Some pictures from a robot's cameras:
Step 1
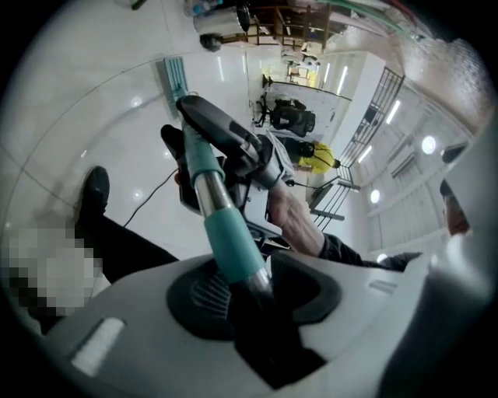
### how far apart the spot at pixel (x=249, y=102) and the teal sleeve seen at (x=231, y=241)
2.05 m

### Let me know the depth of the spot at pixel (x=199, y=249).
1.05 m

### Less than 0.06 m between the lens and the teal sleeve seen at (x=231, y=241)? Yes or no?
no

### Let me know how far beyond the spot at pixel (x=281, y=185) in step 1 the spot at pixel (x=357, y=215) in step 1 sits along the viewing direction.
3.21 m

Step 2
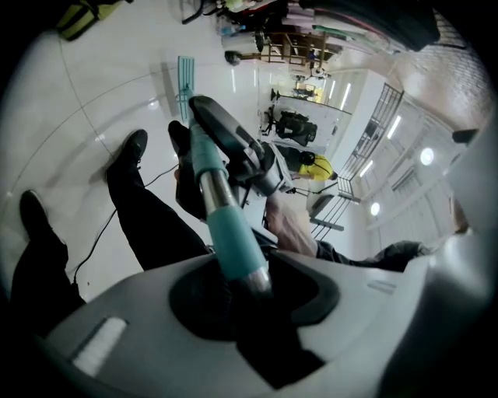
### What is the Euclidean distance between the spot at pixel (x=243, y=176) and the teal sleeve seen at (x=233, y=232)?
0.08 m

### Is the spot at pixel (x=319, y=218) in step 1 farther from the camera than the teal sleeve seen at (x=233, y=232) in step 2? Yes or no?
yes

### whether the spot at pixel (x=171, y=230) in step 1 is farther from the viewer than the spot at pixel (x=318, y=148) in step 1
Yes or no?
no

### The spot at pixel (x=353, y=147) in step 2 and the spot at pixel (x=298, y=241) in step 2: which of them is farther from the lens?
the spot at pixel (x=353, y=147) in step 2

